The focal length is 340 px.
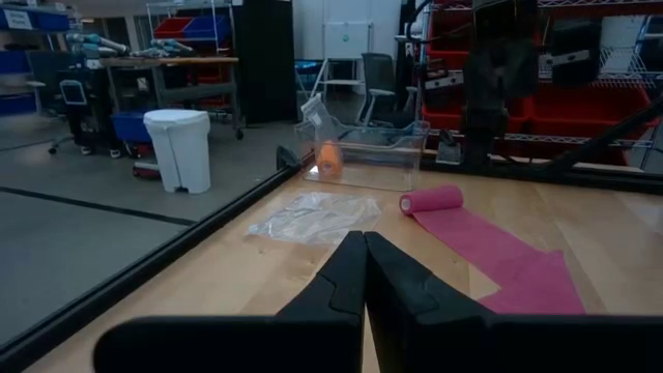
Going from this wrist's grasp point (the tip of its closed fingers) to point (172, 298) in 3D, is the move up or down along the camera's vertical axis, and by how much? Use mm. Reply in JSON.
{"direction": "down", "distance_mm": 96}

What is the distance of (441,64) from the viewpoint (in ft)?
1.43

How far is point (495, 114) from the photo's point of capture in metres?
0.65

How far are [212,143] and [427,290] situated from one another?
4.15 m

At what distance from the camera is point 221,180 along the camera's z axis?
2.85 m

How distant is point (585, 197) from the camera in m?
0.60

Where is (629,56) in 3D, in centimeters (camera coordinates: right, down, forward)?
(170.7, -76.9, 191.7)

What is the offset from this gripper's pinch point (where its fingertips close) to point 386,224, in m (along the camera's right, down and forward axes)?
(0.070, 0.033, 0.398)

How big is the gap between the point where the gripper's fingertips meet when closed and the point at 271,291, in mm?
281

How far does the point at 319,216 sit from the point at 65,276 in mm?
1748

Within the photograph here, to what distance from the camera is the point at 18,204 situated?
239.4 centimetres

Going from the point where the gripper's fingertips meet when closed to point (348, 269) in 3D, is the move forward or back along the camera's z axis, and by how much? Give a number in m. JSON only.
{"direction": "back", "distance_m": 0.034}

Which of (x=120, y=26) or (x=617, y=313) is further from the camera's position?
(x=120, y=26)

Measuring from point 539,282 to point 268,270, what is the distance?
30.9 cm

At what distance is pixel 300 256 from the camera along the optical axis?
42.6 cm

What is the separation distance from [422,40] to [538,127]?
802mm

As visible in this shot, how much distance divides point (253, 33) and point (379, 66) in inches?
81.43

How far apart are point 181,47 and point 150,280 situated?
4.02 m

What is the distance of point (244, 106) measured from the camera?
4501 mm

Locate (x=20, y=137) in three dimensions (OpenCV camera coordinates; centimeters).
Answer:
(-379.4, -63.2, 401.4)

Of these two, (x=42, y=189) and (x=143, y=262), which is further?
(x=42, y=189)

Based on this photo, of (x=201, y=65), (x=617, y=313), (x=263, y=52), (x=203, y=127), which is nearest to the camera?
(x=617, y=313)

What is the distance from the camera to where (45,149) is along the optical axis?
3.69 m

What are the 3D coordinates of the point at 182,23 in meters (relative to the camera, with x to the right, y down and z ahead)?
(-2.103, -2.317, 4.632)

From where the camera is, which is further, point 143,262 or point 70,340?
point 143,262

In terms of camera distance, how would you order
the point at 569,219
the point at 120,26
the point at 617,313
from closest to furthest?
1. the point at 617,313
2. the point at 569,219
3. the point at 120,26

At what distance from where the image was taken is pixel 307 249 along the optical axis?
442mm
